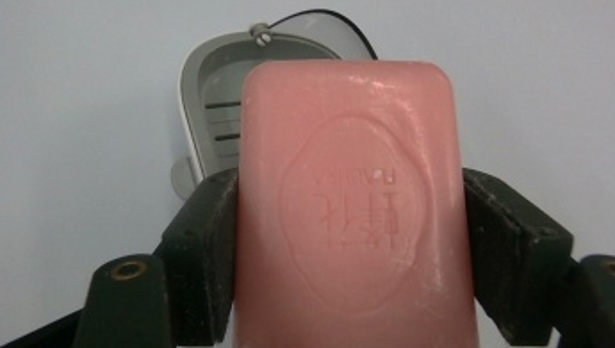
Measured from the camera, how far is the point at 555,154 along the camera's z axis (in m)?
0.214

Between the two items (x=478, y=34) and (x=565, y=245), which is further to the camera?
(x=478, y=34)

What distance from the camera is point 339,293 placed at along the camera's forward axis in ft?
0.252

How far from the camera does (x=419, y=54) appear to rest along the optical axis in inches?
9.44

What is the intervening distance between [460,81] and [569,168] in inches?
3.07

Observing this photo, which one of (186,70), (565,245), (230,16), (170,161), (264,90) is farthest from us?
(230,16)

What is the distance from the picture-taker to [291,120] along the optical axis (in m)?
0.084

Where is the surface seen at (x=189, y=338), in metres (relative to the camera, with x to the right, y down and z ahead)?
(-0.021, 0.030, 0.070)

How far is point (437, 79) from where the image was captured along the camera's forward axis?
8.6 cm

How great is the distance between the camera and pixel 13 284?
17.4cm

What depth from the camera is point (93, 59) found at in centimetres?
22.7

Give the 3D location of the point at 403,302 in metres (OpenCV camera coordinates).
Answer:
(0.019, 0.026, 0.076)

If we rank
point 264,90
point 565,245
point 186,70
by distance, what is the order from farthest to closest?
1. point 186,70
2. point 264,90
3. point 565,245

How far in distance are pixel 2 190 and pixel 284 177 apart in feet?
0.599

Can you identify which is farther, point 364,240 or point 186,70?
point 186,70

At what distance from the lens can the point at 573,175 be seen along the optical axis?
8.22 inches

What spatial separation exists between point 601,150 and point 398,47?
0.434 feet

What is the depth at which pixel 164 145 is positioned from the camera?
207 millimetres

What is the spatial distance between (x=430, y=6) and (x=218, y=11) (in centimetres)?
13.9

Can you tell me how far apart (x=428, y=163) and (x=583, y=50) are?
0.785 feet

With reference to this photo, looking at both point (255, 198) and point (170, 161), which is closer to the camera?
point (255, 198)

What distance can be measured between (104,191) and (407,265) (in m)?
0.168

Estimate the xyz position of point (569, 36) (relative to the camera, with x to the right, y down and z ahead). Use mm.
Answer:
(174, -91, 252)
